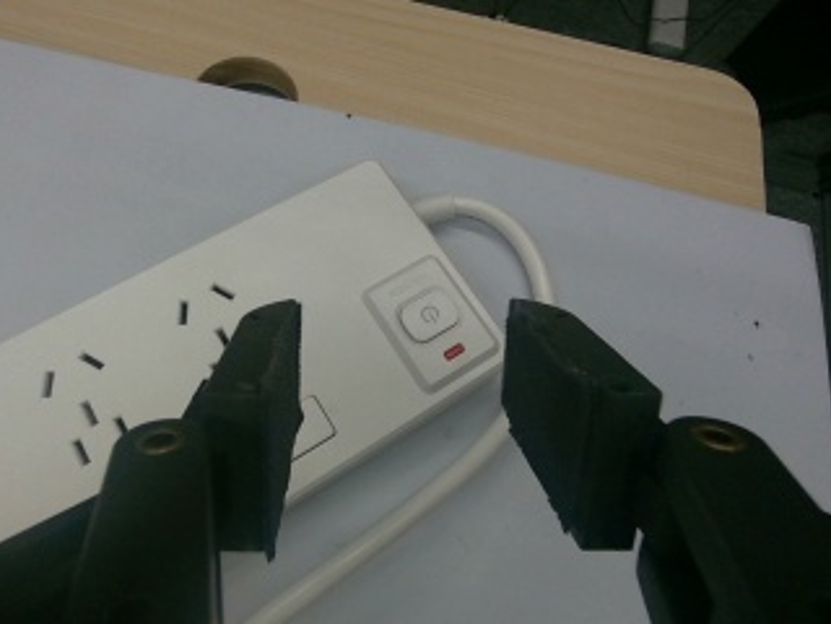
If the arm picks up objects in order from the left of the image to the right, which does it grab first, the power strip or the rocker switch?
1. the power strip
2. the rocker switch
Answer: 1. the power strip
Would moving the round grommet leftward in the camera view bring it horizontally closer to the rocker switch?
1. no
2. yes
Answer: 1. no
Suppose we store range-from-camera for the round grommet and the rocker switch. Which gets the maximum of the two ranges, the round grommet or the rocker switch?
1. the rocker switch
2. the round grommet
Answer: 2. the round grommet
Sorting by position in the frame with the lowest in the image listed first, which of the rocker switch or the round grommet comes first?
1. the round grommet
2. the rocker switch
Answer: 2. the rocker switch
